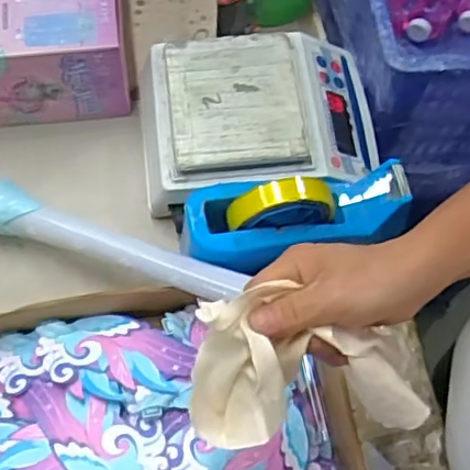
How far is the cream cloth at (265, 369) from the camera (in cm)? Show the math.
Opposite edges: (191, 377), (425, 377)
True size ≈ 15.1 cm
Size in the image = 425 - 191 = 234 px
Focal length ≈ 650 px
Depth = focal length * true size / size in the image = 650 * 15.1 / 234 = 41.9 cm
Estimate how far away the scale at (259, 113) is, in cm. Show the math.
Opposite edges: (140, 126), (373, 126)
True size ≈ 23.5 cm
Size in the image = 373 - 140 = 233 px
Depth = focal length * true size / size in the image = 650 * 23.5 / 233 = 65.6 cm
